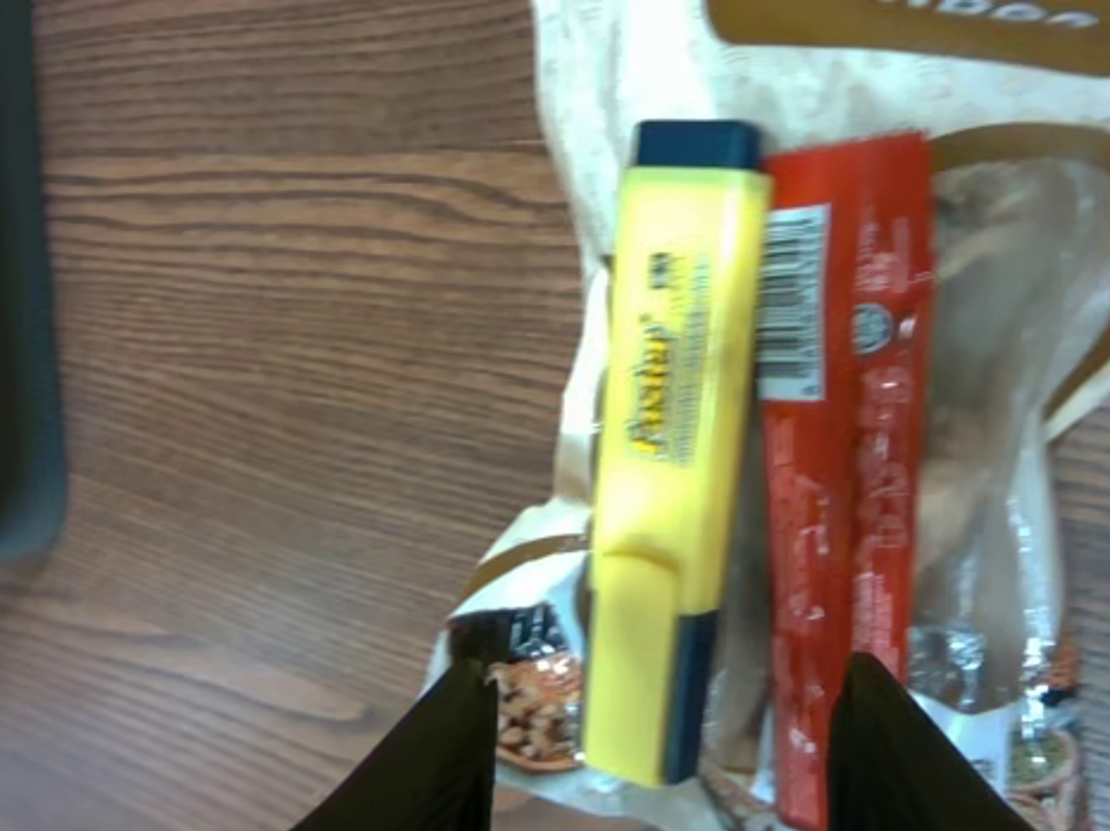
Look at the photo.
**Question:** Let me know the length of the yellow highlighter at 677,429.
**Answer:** 12 centimeters

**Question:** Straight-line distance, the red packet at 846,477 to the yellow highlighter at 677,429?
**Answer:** 3 centimeters

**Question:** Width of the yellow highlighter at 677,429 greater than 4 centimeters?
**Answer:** no

